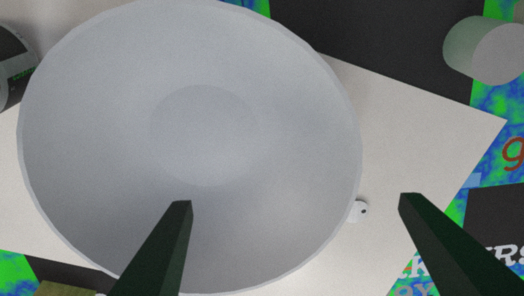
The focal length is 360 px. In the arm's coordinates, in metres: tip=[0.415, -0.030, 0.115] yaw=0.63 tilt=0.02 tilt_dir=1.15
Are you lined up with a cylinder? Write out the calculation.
Cylinder: pixel (485, 49)
Spot straight below the gripper: (269, 80)
Error right in the picture ≈ 0.120 m
Error up in the picture ≈ 0.019 m
Picture right, in the arm's axes = (cos(yaw), sin(yaw)) = (cos(0.63), sin(0.63)) = (0.808, 0.589)
Picture up, in the arm's axes = (-sin(yaw), cos(yaw)) = (-0.589, 0.808)
Move = error right × picture right + error up × picture up = 0.120 × (0.808, 0.589) + 0.019 × (-0.589, 0.808) = (0.086, 0.086) m
New position = tip + move = (0.415, -0.030) + (0.086, 0.086) = (0.501, 0.056) m
Distance to move = √(0.086² + 0.086²) = 0.122 m
Lined up (within 0.02 m)? 0.122 ≥ 0.02, so no
